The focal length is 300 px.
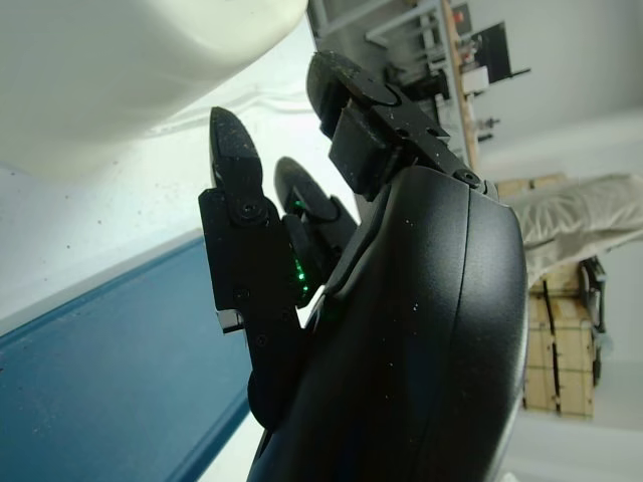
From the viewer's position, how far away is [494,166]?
2635mm

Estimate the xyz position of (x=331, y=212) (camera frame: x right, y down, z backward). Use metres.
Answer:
(0.008, -0.009, -0.111)

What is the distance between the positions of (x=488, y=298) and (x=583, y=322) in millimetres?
2947

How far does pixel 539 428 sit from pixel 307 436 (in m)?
3.640

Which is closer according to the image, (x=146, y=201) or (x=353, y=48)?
(x=146, y=201)

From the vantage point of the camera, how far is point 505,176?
258.5 centimetres

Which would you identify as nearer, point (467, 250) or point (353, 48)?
point (467, 250)

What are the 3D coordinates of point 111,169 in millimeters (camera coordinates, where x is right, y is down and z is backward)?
(-137, -46, -207)

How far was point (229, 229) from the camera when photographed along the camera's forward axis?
0.081 meters

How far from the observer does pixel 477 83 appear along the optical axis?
7.730ft

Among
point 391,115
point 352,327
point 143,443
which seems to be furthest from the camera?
point 143,443

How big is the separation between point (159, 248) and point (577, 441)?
3.618 meters

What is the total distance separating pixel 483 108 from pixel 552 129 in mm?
548

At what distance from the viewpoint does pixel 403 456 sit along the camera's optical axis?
4.9 centimetres

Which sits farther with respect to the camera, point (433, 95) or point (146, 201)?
point (433, 95)

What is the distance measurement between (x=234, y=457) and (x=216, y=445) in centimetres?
2.8

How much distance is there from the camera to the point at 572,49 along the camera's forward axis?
222.9 centimetres

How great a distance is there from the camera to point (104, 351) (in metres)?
0.191

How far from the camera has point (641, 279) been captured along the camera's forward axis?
2.234 metres

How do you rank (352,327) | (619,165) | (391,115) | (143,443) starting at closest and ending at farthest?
(352,327) < (391,115) < (143,443) < (619,165)

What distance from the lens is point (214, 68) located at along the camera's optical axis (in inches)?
4.01

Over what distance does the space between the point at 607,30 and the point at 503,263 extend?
332.4 centimetres

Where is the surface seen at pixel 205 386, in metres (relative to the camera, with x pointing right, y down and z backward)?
(-0.087, 0.125, -0.250)
